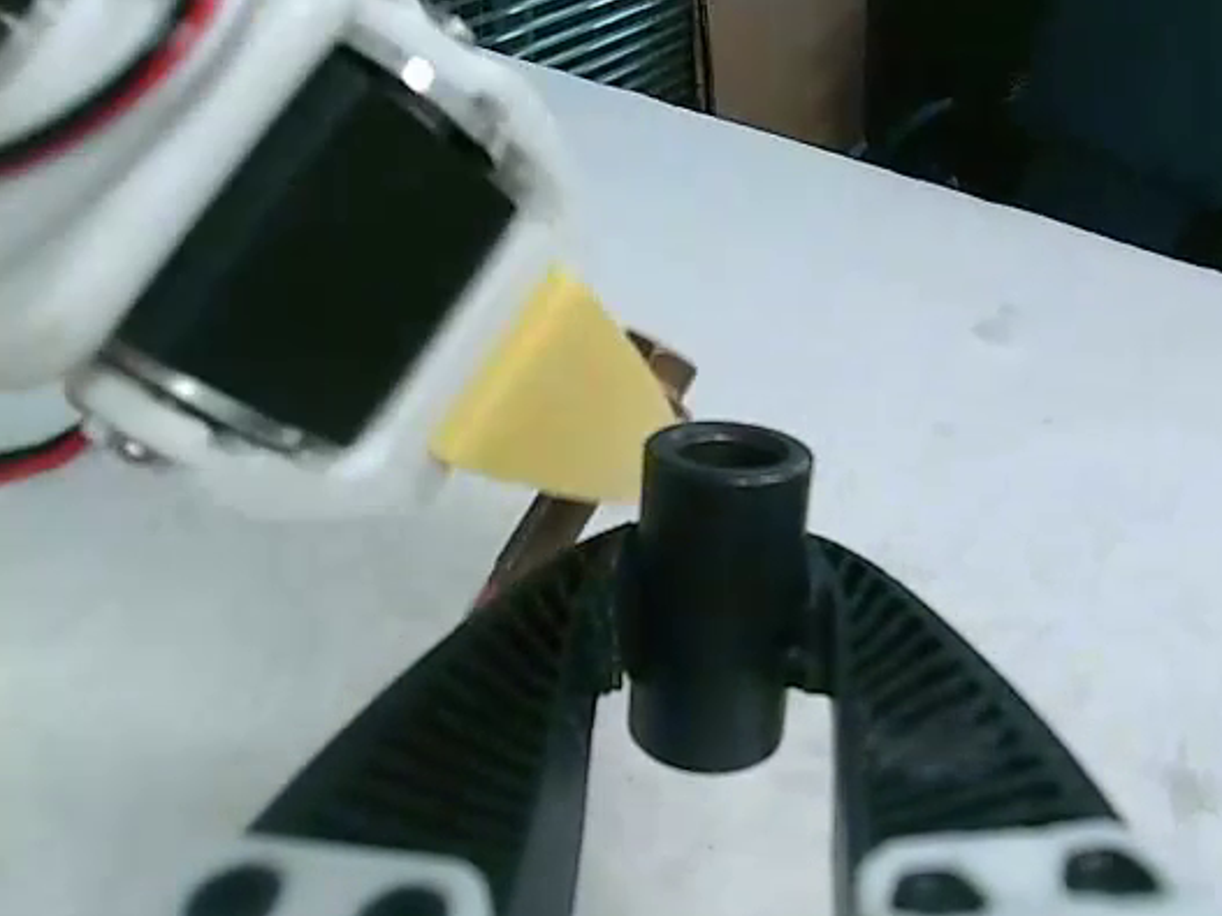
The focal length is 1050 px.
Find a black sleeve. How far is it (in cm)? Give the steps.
Pixel: (726, 511)
Edge pixels: (710, 773), (717, 423)
Span in pixels = √((717 - 710)² + (773 - 423)²) = 350 px
Actual span ≈ 4.1 cm
Depth = focal length × actual span / span in pixels = 1050 × 4.1 / 350 = 12.3 cm
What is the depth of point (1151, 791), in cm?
23.1
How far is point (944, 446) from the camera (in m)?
0.323
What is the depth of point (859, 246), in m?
0.419
